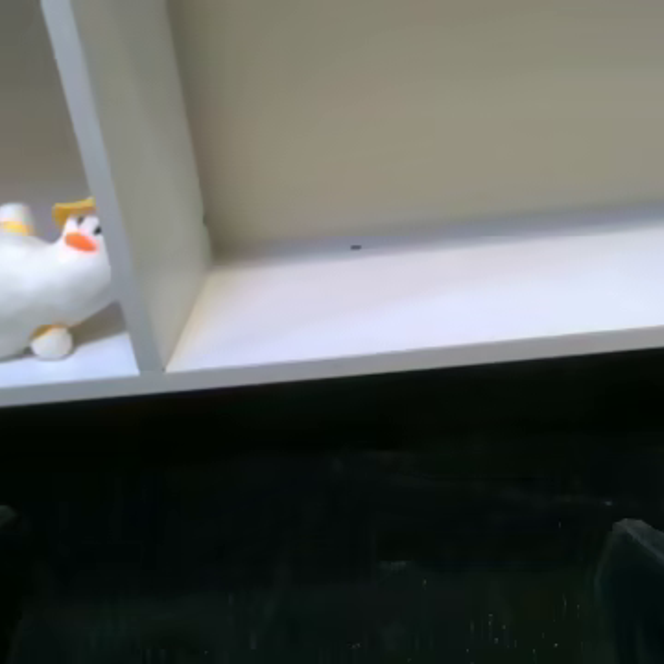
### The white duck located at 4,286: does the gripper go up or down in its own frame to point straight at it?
down

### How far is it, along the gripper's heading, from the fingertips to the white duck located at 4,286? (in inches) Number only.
8.7

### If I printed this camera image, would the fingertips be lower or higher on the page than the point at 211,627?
higher

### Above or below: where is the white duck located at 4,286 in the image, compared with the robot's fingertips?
above

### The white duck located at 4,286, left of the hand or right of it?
left

